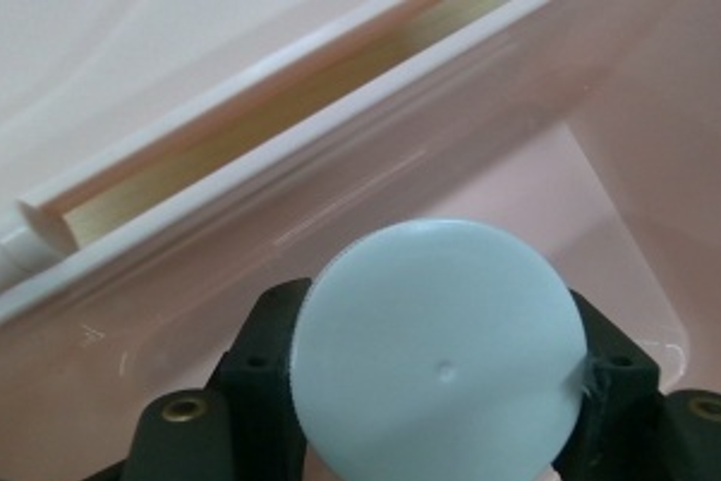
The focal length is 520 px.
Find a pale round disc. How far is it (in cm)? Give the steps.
Location: (439, 352)
Edges: (291, 367), (583, 367)
Span in the image = 583 - 291 = 292 px
Physical span: about 4.4 cm
Depth = focal length * physical span / span in the image = 520 * 4.4 / 292 = 7.8 cm
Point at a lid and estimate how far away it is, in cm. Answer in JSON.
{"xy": [15, 94], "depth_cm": 9.2}
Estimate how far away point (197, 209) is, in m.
0.070
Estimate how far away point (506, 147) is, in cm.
21.4
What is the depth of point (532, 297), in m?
0.079
